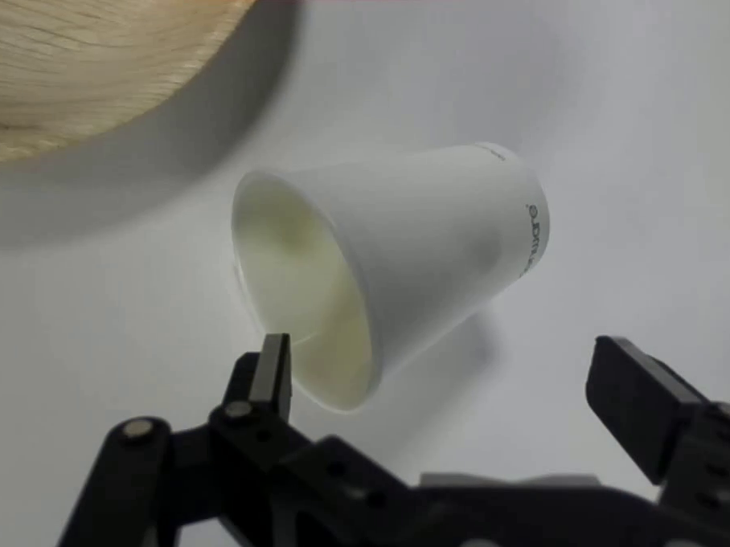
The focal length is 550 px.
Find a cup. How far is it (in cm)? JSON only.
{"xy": [381, 244], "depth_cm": 14.6}
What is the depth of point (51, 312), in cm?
17.7
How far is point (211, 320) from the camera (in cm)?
19.5
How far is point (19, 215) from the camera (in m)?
0.176
